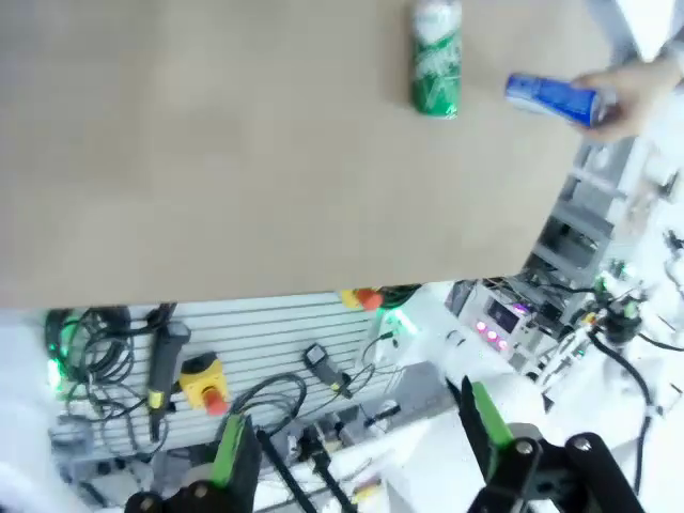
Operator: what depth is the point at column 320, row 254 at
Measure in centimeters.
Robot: Roughly 52.7 centimeters from the viewpoint.
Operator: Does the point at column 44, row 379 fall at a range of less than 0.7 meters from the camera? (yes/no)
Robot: yes
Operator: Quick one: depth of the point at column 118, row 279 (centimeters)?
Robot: That's 36.3 centimeters.
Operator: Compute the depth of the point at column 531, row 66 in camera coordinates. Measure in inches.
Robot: Depth: 20.4 inches.
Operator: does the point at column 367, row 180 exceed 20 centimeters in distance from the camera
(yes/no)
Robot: yes
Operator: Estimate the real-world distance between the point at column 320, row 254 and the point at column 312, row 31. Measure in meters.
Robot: Straight line: 0.289 meters.
